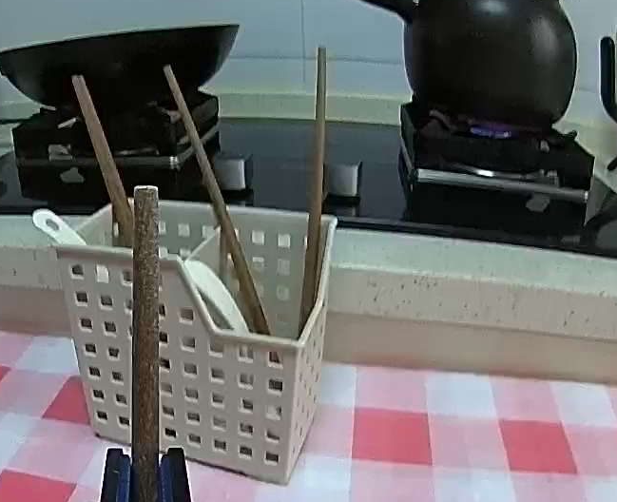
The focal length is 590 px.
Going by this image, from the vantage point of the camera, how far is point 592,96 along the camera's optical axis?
3.037 feet

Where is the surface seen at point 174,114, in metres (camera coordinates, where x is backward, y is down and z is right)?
(-0.649, -0.158, -0.147)

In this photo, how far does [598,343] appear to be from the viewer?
44.2 cm

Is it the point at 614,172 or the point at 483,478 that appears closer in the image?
the point at 483,478

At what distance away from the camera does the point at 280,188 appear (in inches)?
22.37

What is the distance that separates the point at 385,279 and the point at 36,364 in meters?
0.290

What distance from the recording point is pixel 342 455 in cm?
37.3

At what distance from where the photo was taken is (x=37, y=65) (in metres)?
0.576

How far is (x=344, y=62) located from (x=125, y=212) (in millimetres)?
671

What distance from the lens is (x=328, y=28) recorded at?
923 millimetres

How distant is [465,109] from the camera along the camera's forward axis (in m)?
0.620

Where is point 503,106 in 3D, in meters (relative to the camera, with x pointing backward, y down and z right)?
(-0.603, -0.157, 0.218)

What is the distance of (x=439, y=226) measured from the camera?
49.6 centimetres

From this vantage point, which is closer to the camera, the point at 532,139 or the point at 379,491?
the point at 379,491

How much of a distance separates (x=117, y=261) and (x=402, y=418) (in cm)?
23.4

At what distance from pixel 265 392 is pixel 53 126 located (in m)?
0.477

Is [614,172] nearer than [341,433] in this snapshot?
No

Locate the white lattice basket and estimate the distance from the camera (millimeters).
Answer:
(217, 394), 329 millimeters
